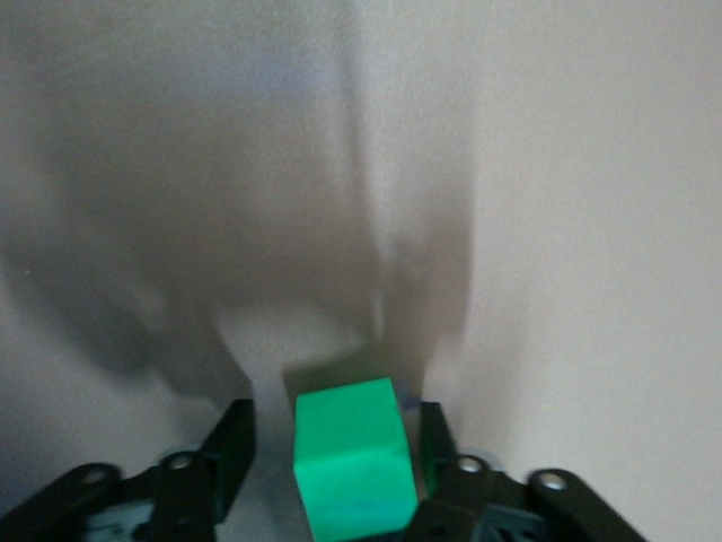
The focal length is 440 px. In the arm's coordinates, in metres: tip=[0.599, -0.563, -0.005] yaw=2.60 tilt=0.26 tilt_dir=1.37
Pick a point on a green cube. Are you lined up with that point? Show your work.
Green cube: pixel (352, 460)
Spot straight below the gripper: (336, 441)
Gap right in the picture: about 0.004 m
Gap up in the picture: about 0.024 m (as if seen from straight overhead; perspective puts the point's pixel below the landing spot)
Picture right, in the arm's axes = (cos(yaw), sin(yaw)) = (cos(2.60), sin(2.60)) = (-0.857, 0.516)
Picture up, in the arm's axes = (-sin(yaw), cos(yaw)) = (-0.516, -0.857)
Move = gap right * picture right + gap up * picture up = 0.004 * (-0.857, 0.516) + 0.024 * (-0.516, -0.857) = (-0.016, -0.019) m
New position = tip + move = (0.599, -0.563) + (-0.016, -0.019) = (0.583, -0.582) m
Length of the move = sqrt((-0.016)^2 + (-0.019)^2) = 0.025 m
Lined up (within 0.02 m)? 0.025 >= 0.02, so no
